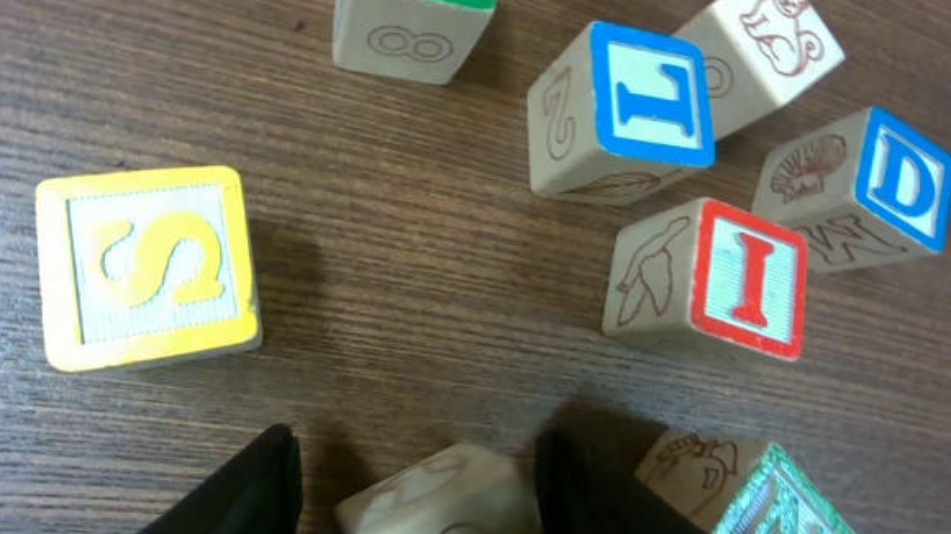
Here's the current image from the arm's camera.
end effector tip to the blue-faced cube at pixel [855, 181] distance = 12 cm
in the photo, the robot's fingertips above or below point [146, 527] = above
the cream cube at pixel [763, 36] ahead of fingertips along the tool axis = 7 cm
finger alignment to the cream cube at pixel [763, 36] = 8 cm right and 7 cm up
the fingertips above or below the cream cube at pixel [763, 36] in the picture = below
